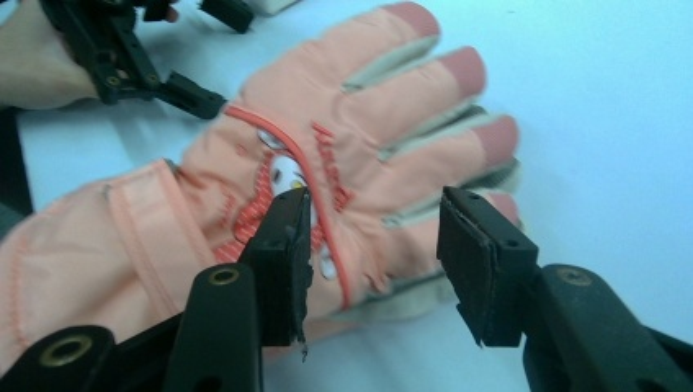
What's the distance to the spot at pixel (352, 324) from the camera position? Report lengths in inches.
~6.9 inches.

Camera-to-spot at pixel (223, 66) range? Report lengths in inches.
~11.3 inches.

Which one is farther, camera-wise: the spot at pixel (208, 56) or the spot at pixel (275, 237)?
The spot at pixel (208, 56).

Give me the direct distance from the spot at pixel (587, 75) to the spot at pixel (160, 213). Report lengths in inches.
~10.7 inches.

